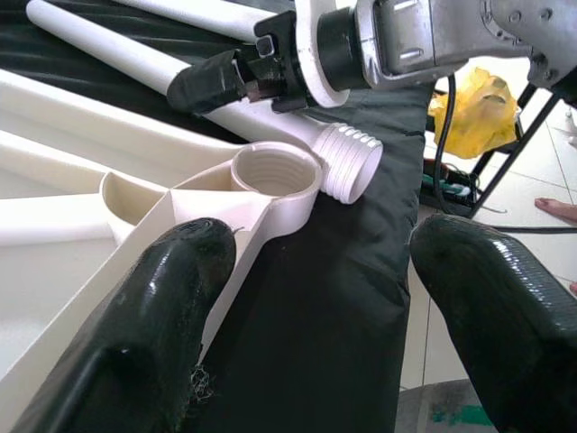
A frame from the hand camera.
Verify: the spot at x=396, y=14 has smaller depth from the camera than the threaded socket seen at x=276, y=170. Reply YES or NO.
YES.

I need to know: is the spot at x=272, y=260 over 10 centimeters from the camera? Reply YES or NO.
YES.

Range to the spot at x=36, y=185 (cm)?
24.6

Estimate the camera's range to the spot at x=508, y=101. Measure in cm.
87.0

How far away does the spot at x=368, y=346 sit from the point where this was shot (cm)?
22.2

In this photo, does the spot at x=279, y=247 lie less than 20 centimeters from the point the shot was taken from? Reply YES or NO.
NO.

